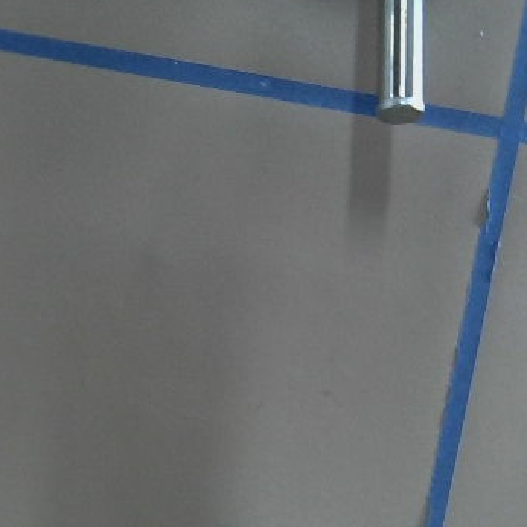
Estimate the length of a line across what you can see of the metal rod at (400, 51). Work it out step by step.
Real size ≈ 1.6 cm
Endpoints: (383, 51), (422, 51)
Size in pixels = 422 − 383 = 39 px
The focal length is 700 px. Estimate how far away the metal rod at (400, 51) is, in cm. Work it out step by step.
Depth = focal length × real size / size in pixels = 700 × 1.6 / 39 = 28.7 cm
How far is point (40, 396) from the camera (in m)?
0.35
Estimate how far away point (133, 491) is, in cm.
34.7
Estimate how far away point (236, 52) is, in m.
0.34
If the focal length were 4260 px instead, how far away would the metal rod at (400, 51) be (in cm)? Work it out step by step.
Depth = focal length × real size / size in pixels = 4260 × 1.6 / 39 = 174.8 cm
